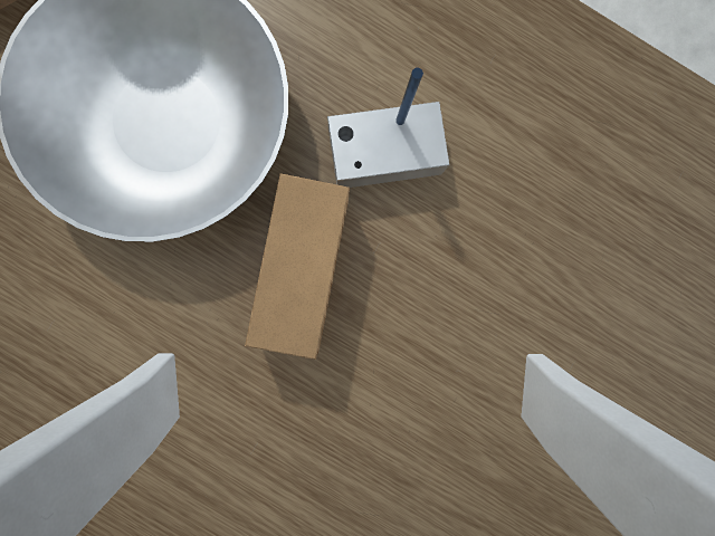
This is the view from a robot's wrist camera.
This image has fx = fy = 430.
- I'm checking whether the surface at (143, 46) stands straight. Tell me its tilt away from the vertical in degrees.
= 63
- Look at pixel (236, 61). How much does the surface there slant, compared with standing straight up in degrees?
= 56
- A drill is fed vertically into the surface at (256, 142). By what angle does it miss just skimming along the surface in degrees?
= 52
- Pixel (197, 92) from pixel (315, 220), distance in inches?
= 5
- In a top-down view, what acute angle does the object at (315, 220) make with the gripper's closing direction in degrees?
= 79
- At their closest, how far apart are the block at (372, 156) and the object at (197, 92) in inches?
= 1
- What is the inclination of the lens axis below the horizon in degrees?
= 87
